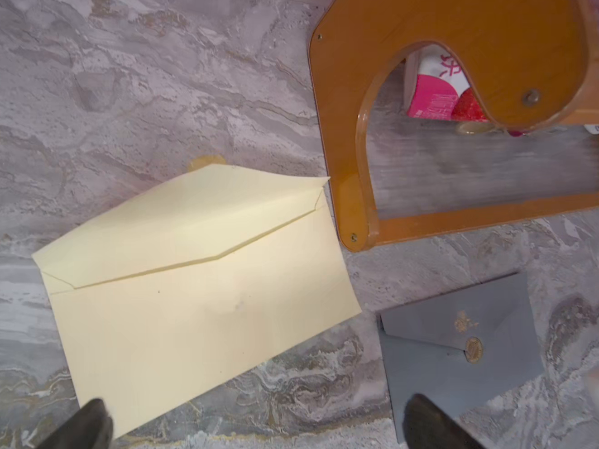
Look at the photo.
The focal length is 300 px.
Is pixel column 416, row 19 more than 0.16 m from where the picture was taken?
yes
Checking: how far is pixel column 7, row 9 from my camera right now?
around 0.185 m
How much farther away does pixel column 128, row 63 sit than pixel column 109, row 266?
around 0.029 m
Pixel column 280, row 218 closer than 0.17 m to the lens?
no
How far into the scene is pixel column 564, row 49, counting from the camera?
around 0.141 m
